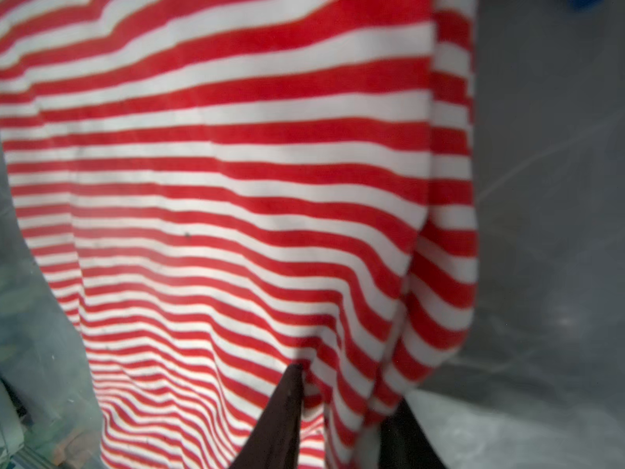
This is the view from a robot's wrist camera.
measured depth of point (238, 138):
0.074 metres
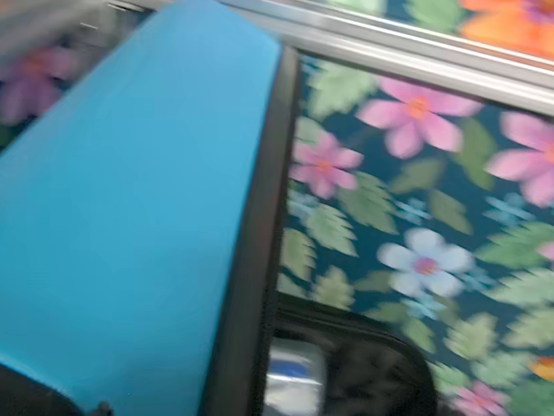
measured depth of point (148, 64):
0.182 metres
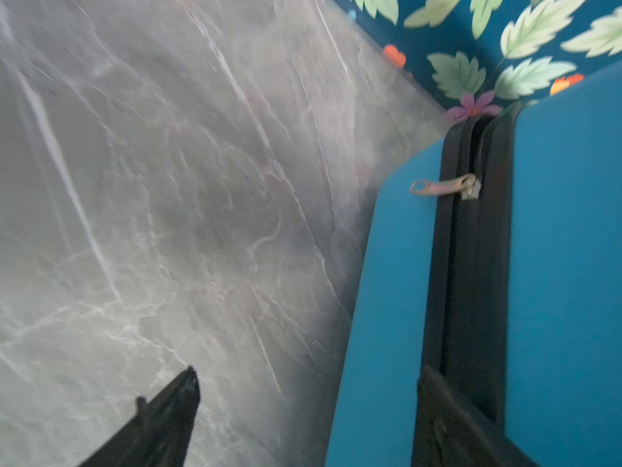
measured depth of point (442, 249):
0.142 metres
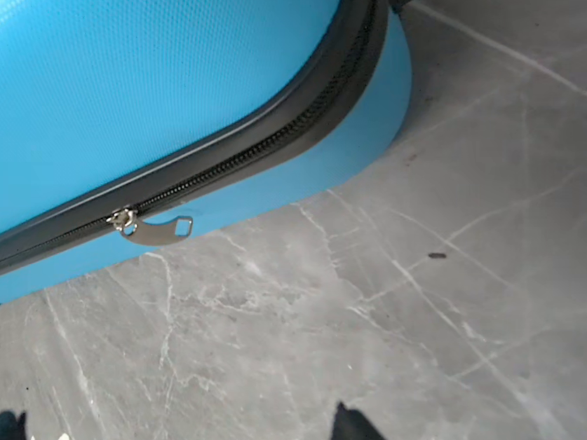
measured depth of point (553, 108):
0.217 metres
